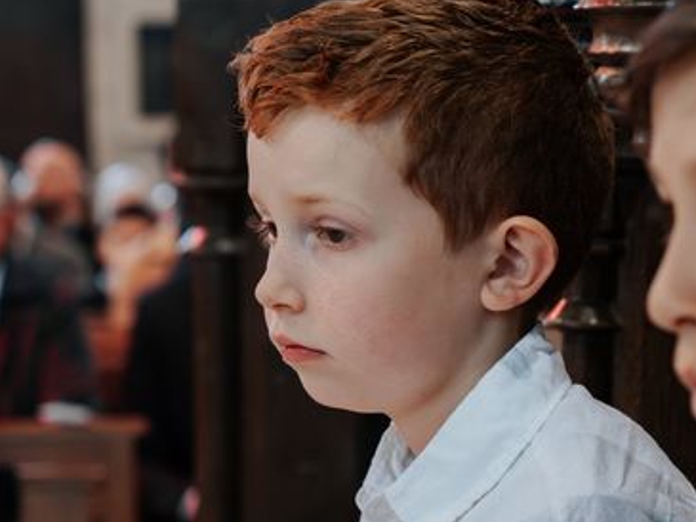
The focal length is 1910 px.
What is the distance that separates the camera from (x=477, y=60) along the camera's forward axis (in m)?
1.48

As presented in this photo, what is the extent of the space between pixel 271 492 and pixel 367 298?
1043mm

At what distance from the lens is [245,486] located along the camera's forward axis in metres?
2.50

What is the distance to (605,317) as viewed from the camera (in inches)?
64.7

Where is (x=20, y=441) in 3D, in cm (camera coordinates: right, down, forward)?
(-89, 49, 519)

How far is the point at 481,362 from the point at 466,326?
0.03 metres

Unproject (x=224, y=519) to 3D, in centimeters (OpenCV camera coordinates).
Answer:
(-16, 34, 252)

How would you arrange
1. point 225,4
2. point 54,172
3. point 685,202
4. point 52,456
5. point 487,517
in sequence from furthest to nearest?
point 54,172
point 52,456
point 225,4
point 487,517
point 685,202

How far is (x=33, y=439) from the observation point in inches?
205

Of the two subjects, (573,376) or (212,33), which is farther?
(212,33)

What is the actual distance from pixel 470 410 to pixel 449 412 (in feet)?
0.17

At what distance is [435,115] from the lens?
1.47 metres

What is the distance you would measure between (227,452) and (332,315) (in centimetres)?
111

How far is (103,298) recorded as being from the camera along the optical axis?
870cm

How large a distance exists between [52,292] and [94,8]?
29.1ft

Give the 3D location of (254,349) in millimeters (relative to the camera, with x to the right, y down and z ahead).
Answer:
(-119, 112, 2426)

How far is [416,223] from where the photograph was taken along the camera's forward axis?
4.80 ft

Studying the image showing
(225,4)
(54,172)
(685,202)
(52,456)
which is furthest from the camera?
(54,172)

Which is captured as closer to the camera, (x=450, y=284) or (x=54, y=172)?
(x=450, y=284)

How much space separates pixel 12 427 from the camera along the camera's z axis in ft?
17.1

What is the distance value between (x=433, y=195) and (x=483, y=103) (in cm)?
8

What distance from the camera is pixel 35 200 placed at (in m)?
10.4

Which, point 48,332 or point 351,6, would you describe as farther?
point 48,332
